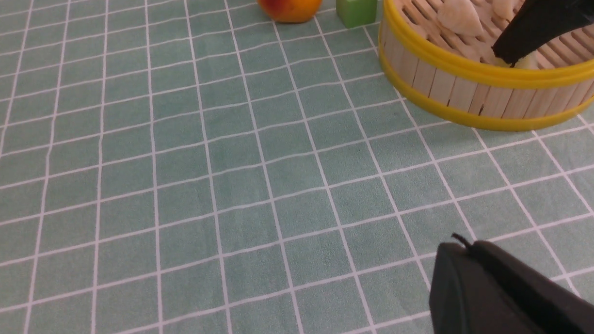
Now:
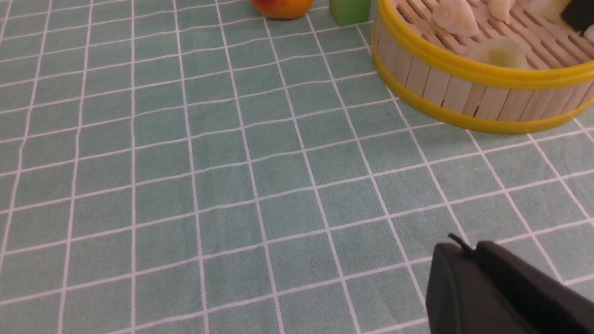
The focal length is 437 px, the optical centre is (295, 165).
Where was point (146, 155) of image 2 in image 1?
[165, 159]
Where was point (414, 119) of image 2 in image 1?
[421, 119]
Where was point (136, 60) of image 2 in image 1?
[152, 67]
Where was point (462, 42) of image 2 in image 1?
[467, 42]
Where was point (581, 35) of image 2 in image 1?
[585, 30]
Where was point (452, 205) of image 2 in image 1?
[459, 202]
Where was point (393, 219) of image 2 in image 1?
[402, 216]
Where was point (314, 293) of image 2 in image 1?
[329, 287]
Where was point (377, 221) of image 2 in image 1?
[387, 218]
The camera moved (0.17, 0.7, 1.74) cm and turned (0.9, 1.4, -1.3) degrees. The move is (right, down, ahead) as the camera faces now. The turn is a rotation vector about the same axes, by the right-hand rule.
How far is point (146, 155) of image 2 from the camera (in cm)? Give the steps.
Same point in image 1: (165, 159)
Lens distortion: small
With the camera's turn undone = (165, 159) rotated by (-0.9, -1.4, 1.3) degrees = (153, 163)
Shift in y = 163 - 155 = 8 px, too small to triangulate
Estimated depth ≈ 38.4 cm
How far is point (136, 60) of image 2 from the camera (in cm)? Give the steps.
Same point in image 1: (152, 67)
Lens distortion: small
With the camera's turn undone = (152, 67) rotated by (-0.9, -1.4, 1.3) degrees = (143, 70)
Shift in y = 70 - 60 = 10 px
Pixels from centre = 70 - 165 = -95 px
Depth = (focal length * move down - pixels from centre * move ahead) / shift = (437 * 0.7 - (-95) * 1.74) / 10 = (305.9 - (-165.3)) / 10 = 471.2 / 10 = 47.1 cm
